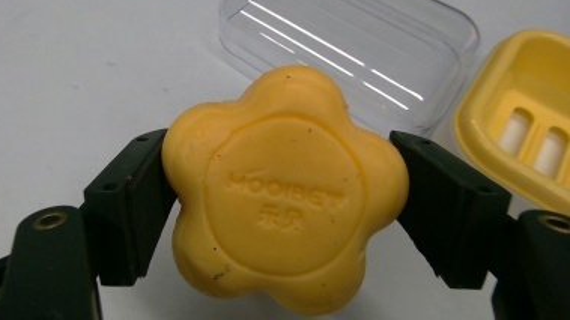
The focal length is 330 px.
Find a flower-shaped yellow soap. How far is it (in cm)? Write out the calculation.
Position in the image: (289, 179)
Edge pixels: (180, 205), (407, 177)
Apparent size = sqrt((407 - 180)**2 + (205 - 177)**2) = 229 px
Actual size ~ 5.2 cm
Depth = focal length * actual size / apparent size = 330 * 5.2 / 229 = 7.5 cm
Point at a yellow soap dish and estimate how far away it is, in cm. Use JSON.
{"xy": [510, 123], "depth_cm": 16.4}
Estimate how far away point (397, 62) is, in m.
0.190
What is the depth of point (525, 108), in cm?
16.5
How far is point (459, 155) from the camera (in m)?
0.130
